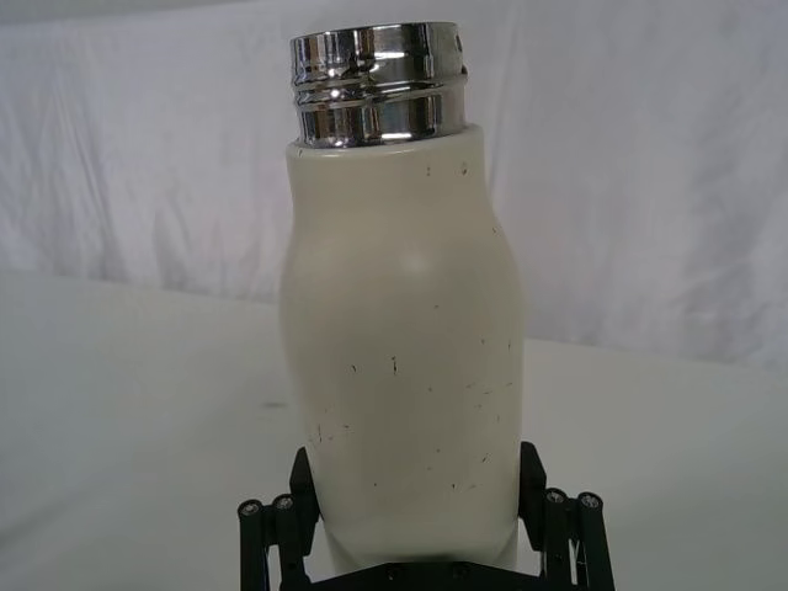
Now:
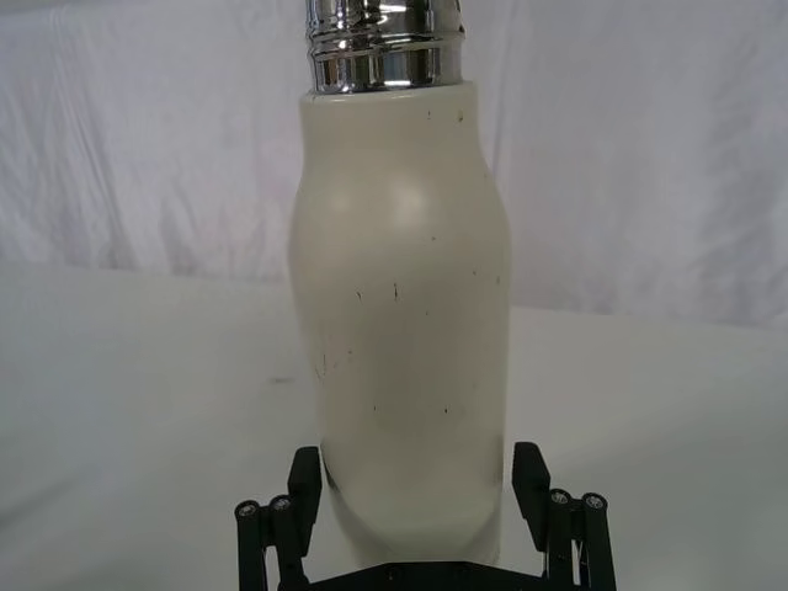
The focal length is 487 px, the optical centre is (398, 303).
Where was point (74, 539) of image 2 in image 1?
[62, 567]
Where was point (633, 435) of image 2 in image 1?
[615, 471]
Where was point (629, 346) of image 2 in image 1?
[613, 380]
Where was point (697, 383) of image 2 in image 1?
[677, 420]
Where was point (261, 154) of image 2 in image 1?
[258, 174]
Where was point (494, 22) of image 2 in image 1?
[491, 61]
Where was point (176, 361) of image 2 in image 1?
[167, 380]
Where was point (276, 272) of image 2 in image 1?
[268, 290]
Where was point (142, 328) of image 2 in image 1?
[132, 344]
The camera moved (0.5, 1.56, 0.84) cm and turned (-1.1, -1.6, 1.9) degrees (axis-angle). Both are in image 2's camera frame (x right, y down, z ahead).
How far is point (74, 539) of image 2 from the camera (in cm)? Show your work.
In image 1: (62, 567)
Lens distortion: small
Without the rotation = (62, 567) rotated by (1.1, 1.6, -1.9) degrees = (93, 561)
Shift in y = 561 − 539 = 22 px
Pixels from centre = 561 − 303 = 258 px
Depth = (focal length × move down − pixels from centre × move ahead) / shift = (487 × 1.56 − 258 × 0.84) / 22 = (759.72 − 216.72) / 22 = 543 / 22 = 24.7 cm
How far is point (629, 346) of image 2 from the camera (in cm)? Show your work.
In image 1: (613, 380)
Lens distortion: small
Without the rotation = (613, 380) rotated by (1.1, 1.6, -1.9) degrees = (631, 364)
Shift in y = 364 − 346 = 18 px
Pixels from centre = 364 − 303 = 61 px
Depth = (focal length × move down − pixels from centre × move ahead) / shift = (487 × 1.56 − 61 × 0.84) / 18 = (759.72 − 51.24) / 18 = 708.48 / 18 = 39.4 cm
